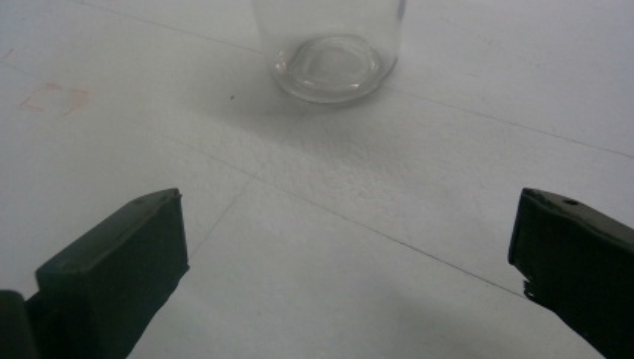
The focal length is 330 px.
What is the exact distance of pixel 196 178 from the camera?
7.05 inches

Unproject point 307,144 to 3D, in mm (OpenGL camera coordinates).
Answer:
(-5, 20, -185)

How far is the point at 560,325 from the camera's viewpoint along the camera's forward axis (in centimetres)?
12.3

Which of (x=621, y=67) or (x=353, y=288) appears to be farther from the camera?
(x=621, y=67)

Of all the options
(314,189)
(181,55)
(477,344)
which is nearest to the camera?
(477,344)

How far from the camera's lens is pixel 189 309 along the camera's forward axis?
0.459 ft

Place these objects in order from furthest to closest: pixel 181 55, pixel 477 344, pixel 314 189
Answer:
1. pixel 181 55
2. pixel 314 189
3. pixel 477 344

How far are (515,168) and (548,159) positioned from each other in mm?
18

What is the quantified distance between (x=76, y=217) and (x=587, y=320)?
0.211 m

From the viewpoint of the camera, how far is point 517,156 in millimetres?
168

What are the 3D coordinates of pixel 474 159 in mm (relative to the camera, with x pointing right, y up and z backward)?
(81, 11, -169)

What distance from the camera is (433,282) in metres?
0.137

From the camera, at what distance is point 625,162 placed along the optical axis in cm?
16.0

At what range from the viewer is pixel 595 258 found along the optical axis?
0.218 feet

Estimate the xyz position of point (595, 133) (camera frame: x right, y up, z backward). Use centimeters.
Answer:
(14.6, 2.4, -17.1)

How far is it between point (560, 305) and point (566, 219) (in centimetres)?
2.1

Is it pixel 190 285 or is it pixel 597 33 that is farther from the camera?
pixel 597 33

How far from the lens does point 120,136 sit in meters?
0.203

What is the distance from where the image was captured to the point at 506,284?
13.4cm

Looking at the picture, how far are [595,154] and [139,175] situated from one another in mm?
241

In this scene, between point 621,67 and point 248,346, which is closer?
point 248,346

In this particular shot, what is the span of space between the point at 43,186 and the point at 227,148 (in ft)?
0.353

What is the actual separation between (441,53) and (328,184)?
0.125 metres
